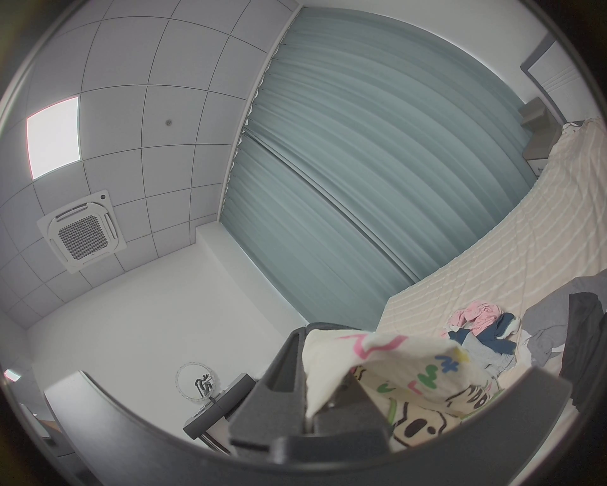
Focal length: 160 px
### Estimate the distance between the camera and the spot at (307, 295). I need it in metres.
The distance between the lens and the spot at (307, 295) is 2.08 m.

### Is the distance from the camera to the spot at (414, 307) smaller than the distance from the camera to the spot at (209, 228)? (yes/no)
Yes

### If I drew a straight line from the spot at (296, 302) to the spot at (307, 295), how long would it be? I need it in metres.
The 3D distance between the spot at (296, 302) and the spot at (307, 295) comes to 0.27 m.

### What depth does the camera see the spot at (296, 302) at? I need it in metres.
The distance between the lens and the spot at (296, 302) is 2.25 m.

